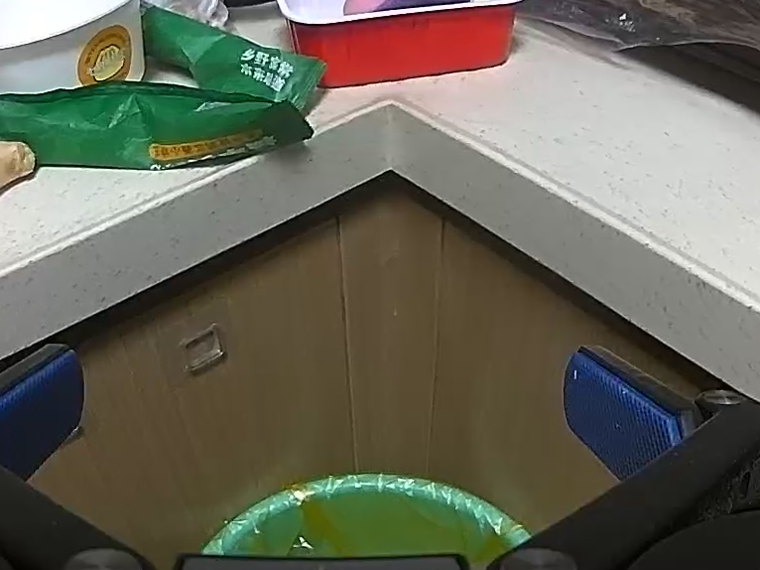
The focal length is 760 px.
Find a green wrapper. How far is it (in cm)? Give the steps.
Location: (110, 125)
Edge pixels: (118, 81), (118, 167)
Apparent span = 167 - 81 = 86 px
Real span ~ 5.3 cm
Distance from the camera = focal length * real span / apparent span = 760 * 5.3 / 86 = 46.8 cm
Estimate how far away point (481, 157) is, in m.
0.443
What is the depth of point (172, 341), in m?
0.484
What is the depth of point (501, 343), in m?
0.518
